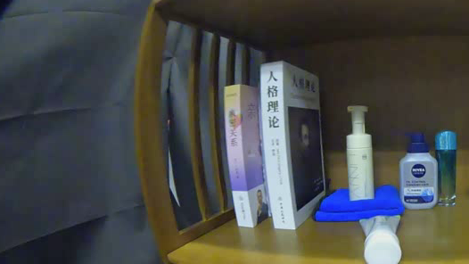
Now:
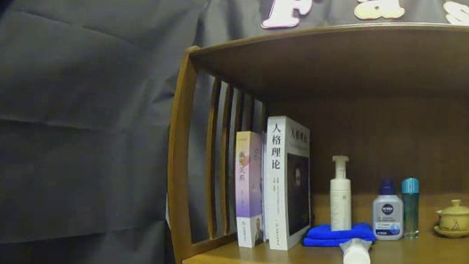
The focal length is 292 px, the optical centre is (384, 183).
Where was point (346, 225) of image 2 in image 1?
[367, 192]
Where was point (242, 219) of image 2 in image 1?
[239, 193]
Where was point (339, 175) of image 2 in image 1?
[357, 129]
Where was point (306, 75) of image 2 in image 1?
[308, 11]
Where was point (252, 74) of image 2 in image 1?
[239, 16]
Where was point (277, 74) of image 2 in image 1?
[272, 13]
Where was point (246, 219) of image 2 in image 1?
[243, 193]
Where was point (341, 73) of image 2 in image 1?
[353, 6]
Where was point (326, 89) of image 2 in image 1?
[336, 29]
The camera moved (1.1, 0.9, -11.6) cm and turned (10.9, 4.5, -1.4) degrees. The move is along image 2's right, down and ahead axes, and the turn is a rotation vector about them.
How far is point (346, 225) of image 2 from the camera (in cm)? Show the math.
In image 1: (367, 192)
Lens distortion: too large to triangulate
Estimated depth ≈ 59.2 cm
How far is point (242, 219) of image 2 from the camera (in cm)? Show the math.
In image 1: (239, 193)
Lens distortion: too large to triangulate
Estimated depth ≈ 48.7 cm
